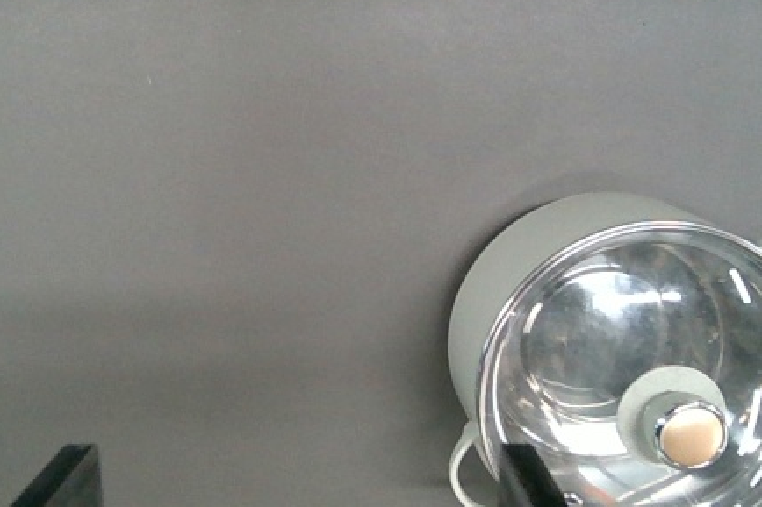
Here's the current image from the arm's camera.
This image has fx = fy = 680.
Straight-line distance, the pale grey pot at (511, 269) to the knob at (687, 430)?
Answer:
6.0 inches
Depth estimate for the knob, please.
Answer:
16.1 inches
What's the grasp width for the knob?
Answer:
1.7 inches
